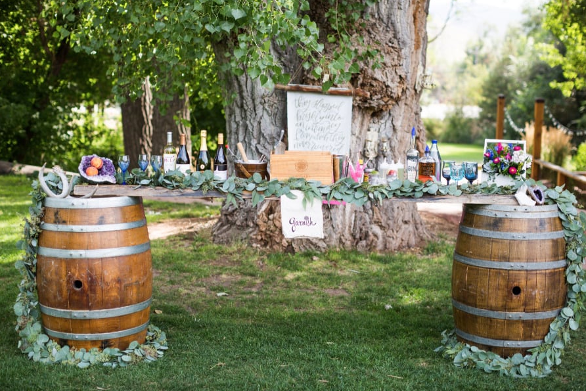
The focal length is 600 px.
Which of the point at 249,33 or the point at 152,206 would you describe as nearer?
the point at 249,33

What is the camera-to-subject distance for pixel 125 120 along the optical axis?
10.3 meters

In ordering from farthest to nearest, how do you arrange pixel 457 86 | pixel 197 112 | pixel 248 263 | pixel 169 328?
pixel 457 86, pixel 197 112, pixel 248 263, pixel 169 328

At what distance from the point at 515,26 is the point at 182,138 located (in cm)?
4891

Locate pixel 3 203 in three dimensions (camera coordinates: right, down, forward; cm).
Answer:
(-432, 12, 900)

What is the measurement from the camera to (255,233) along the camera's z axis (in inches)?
264

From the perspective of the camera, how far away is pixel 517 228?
3514 millimetres

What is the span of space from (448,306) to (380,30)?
2.98 metres

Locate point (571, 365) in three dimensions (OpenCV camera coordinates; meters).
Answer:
(1.74, 1.06, 3.74)

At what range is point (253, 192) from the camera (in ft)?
11.8

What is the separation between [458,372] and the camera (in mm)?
3580

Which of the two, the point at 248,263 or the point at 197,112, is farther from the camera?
the point at 197,112

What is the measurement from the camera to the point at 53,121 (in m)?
13.8

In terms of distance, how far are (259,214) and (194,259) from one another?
86 cm

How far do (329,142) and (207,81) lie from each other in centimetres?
175

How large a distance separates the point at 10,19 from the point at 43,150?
10.3ft

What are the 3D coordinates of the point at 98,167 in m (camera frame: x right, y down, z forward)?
(-1.19, -0.17, 3.68)

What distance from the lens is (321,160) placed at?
3755 mm

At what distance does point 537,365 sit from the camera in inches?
141

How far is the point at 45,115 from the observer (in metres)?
13.7

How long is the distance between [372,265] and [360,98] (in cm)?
176

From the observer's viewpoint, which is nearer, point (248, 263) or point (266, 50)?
point (266, 50)

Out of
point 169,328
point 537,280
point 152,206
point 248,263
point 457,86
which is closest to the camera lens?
point 537,280
